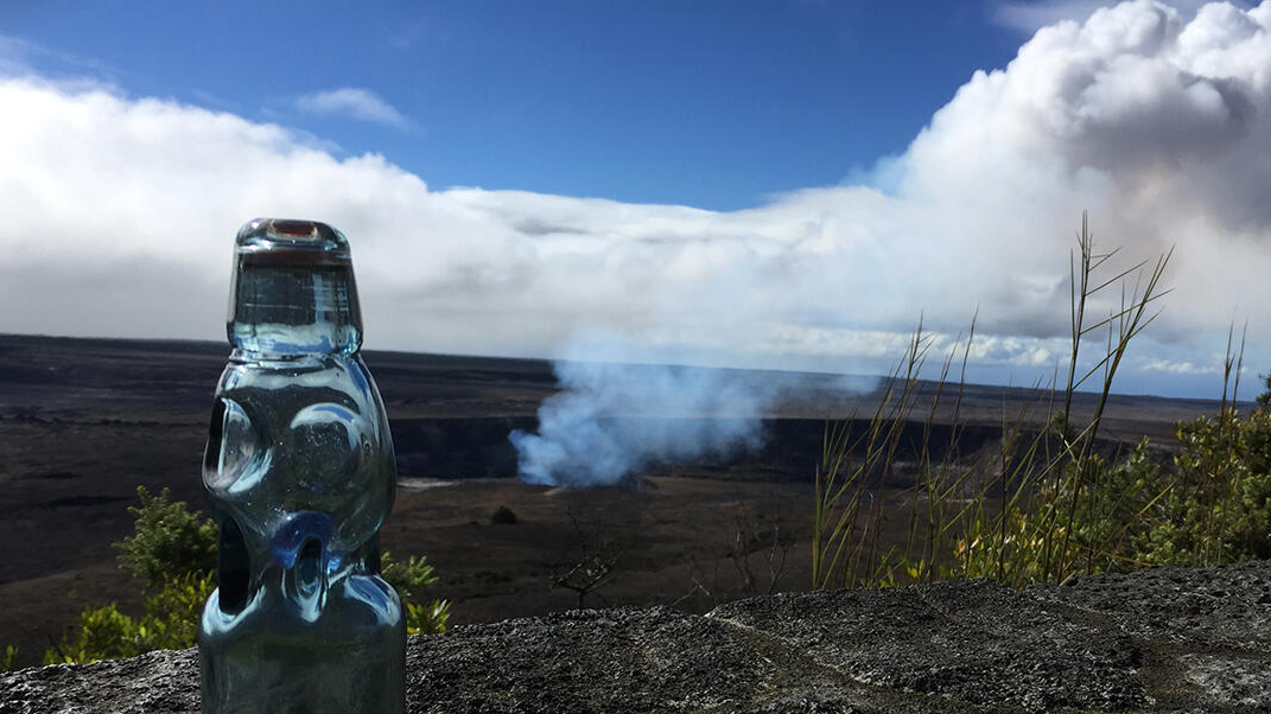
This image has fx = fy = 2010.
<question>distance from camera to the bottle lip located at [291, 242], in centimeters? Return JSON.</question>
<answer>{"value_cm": 54.7}</answer>
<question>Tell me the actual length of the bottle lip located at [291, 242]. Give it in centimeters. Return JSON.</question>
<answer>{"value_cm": 3.1}</answer>
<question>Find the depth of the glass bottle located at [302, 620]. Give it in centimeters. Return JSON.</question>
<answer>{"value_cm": 57.1}</answer>
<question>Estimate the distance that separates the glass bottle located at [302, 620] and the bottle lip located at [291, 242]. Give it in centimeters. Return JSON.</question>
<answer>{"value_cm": 10.6}</answer>
